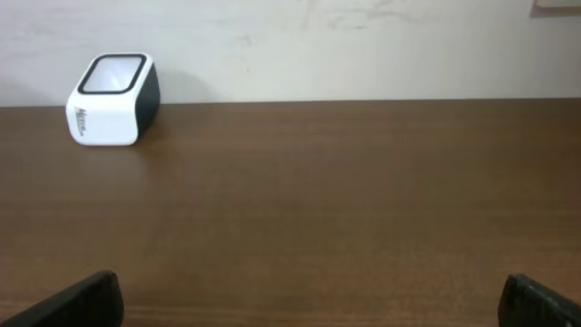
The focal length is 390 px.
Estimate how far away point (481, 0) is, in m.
0.56
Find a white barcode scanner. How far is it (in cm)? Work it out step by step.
Position in the image: (112, 106)
Opposite edges: (69, 99), (159, 99)
Span in pixels = 159 - 69 = 90 px
Physical span: about 11.4 cm
Depth = focal length * physical span / span in pixels = 390 * 11.4 / 90 = 49.4 cm
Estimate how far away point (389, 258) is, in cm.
33.1
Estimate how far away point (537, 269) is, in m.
0.32
